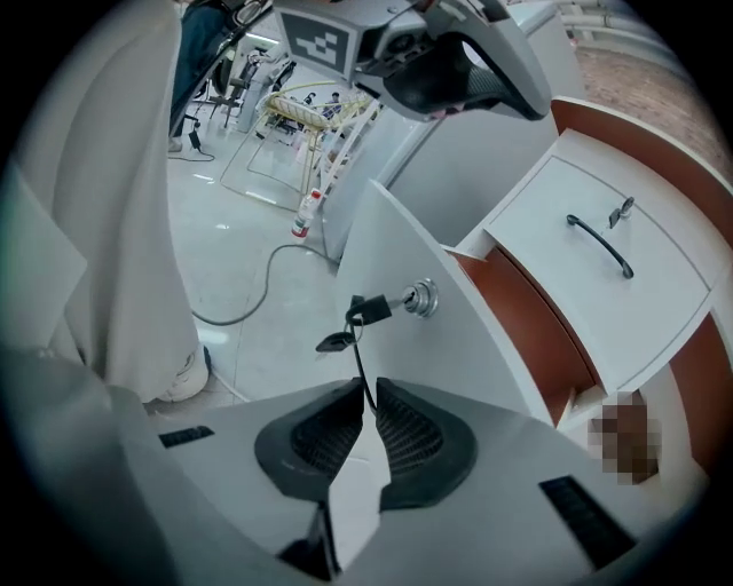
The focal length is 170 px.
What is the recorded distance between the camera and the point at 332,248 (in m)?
0.653

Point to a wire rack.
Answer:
(300, 111)

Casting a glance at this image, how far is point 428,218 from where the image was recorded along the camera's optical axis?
0.648 metres

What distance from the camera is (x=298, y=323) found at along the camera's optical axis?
1.530 feet

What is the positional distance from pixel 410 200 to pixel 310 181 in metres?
1.159

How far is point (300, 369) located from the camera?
389 millimetres

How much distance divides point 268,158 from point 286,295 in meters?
1.544

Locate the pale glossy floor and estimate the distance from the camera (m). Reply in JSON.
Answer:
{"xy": [219, 216], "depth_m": 0.518}

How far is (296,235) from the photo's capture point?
2.142 ft

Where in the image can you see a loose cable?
(221, 324)

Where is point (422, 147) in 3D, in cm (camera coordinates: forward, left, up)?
(42.5, -15.7, 44.5)

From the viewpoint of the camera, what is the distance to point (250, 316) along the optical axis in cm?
39.5

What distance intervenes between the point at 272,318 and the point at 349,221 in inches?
16.02

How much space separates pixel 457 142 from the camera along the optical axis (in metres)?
0.421

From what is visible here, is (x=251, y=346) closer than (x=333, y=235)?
Yes

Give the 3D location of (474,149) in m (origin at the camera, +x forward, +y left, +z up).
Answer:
(0.442, -0.361, 0.498)

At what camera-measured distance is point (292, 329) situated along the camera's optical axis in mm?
445

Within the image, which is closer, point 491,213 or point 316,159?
point 491,213

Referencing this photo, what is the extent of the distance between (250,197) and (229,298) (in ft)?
2.054

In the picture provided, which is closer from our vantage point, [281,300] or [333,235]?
[281,300]
